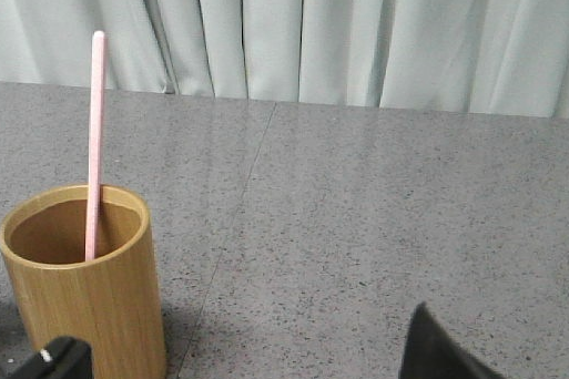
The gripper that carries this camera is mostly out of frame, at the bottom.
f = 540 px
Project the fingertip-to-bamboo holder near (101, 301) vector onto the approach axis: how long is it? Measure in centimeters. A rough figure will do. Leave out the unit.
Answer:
16
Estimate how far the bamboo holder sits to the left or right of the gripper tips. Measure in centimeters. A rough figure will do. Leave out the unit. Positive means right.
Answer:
-7
